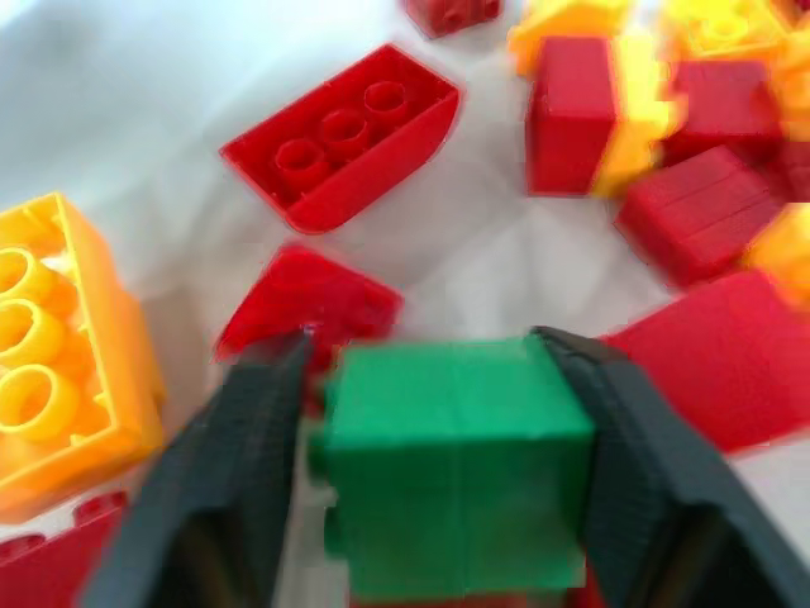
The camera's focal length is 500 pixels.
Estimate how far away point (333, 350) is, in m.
0.100
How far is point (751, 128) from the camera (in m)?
0.121
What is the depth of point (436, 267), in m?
0.128
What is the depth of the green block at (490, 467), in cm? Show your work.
Physical size: about 3.9 cm
Endpoints: (325, 477), (588, 462)
Size in the image = sqrt((588 - 325)^2 + (477 - 462)^2) = 263 px
Distance from the camera = focal length * physical size / size in the image = 500 * 3.9 / 263 = 7.4 cm
